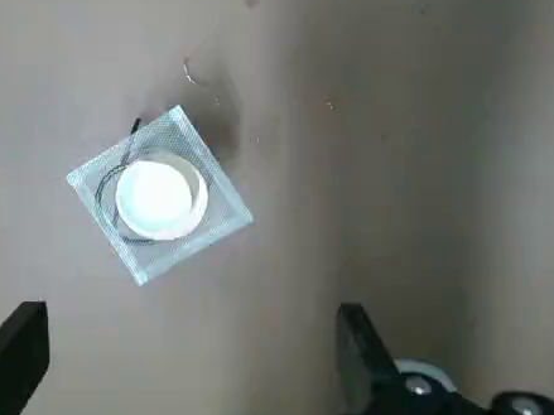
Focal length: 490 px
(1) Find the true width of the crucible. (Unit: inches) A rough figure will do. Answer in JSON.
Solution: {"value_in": 3}
